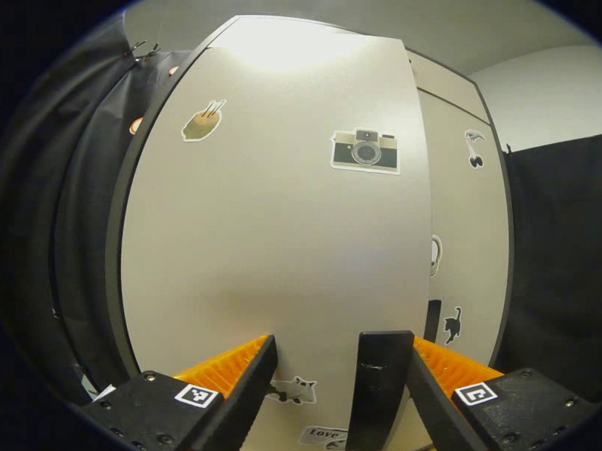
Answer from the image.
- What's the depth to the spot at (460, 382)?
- Roughly 2.5 inches.
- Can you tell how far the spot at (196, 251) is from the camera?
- Roughly 5.6 inches.
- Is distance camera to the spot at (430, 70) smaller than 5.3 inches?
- No.
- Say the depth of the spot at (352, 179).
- Roughly 5.8 inches.
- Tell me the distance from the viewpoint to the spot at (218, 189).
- Roughly 5.9 inches.
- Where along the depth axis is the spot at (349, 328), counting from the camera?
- Roughly 5.1 inches.
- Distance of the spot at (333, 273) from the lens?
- Roughly 5.4 inches.
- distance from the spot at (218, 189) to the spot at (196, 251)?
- Roughly 1.9 inches.
